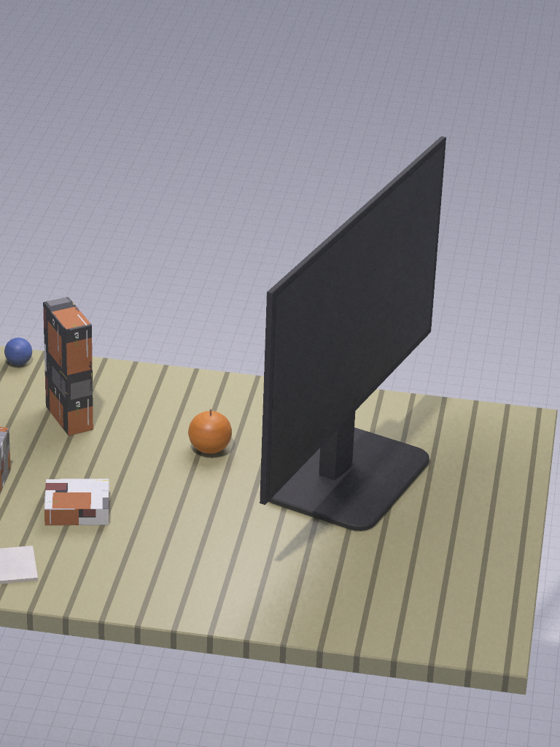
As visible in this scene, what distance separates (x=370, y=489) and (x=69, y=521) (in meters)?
0.42

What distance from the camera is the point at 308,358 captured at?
9.531 ft

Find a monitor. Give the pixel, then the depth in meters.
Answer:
(350, 353), 3.033 meters

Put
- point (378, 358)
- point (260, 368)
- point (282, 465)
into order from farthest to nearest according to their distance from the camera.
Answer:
1. point (260, 368)
2. point (378, 358)
3. point (282, 465)

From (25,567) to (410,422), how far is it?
25.56 inches

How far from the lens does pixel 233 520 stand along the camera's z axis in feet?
10.07

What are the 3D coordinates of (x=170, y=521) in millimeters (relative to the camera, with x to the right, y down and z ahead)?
(-148, 200, 3064)

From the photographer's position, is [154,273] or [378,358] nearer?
[378,358]

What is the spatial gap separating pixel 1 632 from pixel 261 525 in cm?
105.4

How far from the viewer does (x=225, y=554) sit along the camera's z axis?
300.4 cm

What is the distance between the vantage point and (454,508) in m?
3.11

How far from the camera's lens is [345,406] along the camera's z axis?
3.07 m

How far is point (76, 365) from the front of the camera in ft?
10.43

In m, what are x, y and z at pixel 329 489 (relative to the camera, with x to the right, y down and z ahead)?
(0.068, 0.160, 3.123)

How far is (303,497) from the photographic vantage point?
3.10m

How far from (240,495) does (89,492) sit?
0.21 metres

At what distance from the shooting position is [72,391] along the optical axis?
10.488ft

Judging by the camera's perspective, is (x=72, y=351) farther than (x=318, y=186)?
No
